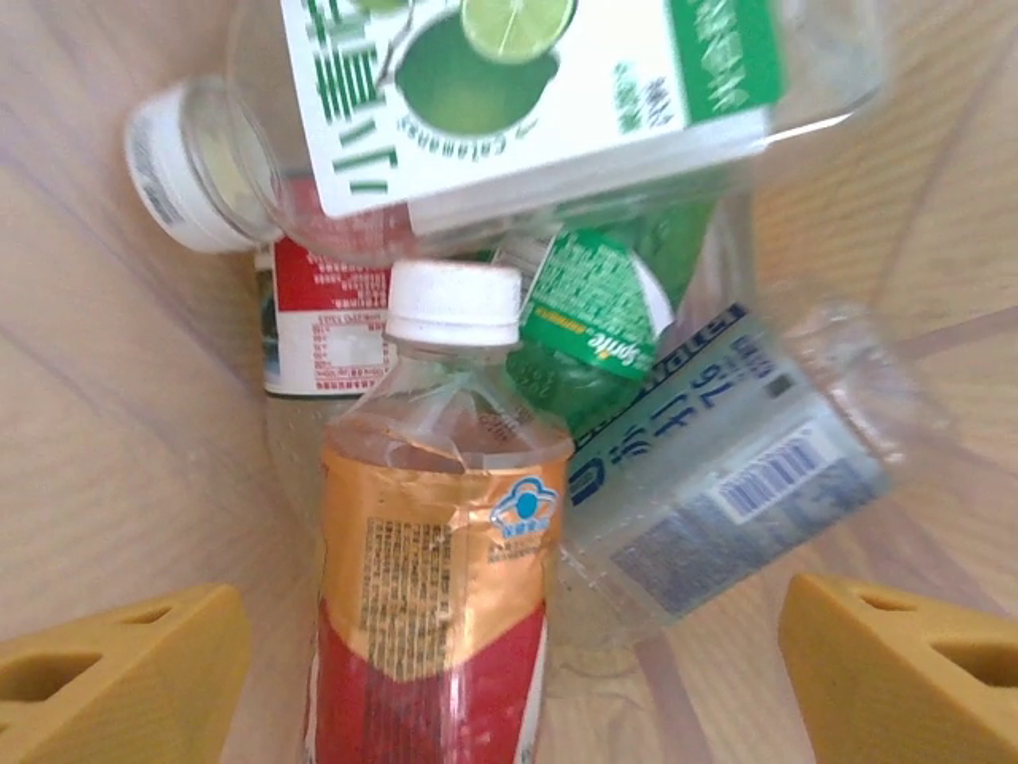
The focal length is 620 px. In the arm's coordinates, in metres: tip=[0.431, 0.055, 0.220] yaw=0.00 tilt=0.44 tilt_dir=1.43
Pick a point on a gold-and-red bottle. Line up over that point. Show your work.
Gold-and-red bottle: at (438, 591)
Where the gripper would land: (497, 545)
Error right in the picture ~ -0.012 m
Error up in the picture ~ -0.009 m
Picture right, in the arm's axes = (cos(yaw), sin(yaw)) = (cos(0.00), sin(0.00)) = (1.000, 0.000)
Picture up, in the arm's axes = (-sin(yaw), cos(yaw)) = (0.000, 1.000)
Move = error right * picture right + error up * picture up = -0.012 * (1.000, 0.000) + (-0.009) * (0.000, 1.000) = (-0.012, -0.009) m
Target = tip + move = (0.431, 0.055) + (-0.012, -0.009) = (0.419, 0.046) m
Length of the move = sqrt((-0.012)**2 + (-0.009)**2) = 0.015 m
Lined up before moving (within 0.02 m)? 0.015 < 0.02, so yes
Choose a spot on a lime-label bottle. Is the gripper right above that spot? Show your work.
Lime-label bottle: at (525, 80)
Where the gripper would land: (497, 545)
Error right in the picture ~ 0.004 m
Error up in the picture ~ 0.089 m
Picture right, in the arm's axes = (cos(yaw), sin(yaw)) = (cos(0.00), sin(0.00)) = (1.000, 0.000)
Picture up, in the arm's axes = (-sin(yaw), cos(yaw)) = (0.000, 1.000)
Move = error right * picture right + error up * picture up = 0.004 * (1.000, 0.000) + 0.089 * (0.000, 1.000) = (0.004, 0.089) m
Target = tip + move = (0.431, 0.055) + (0.004, 0.089) = (0.435, 0.144) m
Length of the move = sqrt(0.004**2 + 0.089**2) = 0.089 m
Lined up (within 0.02 m)? 0.089 >= 0.02, so no
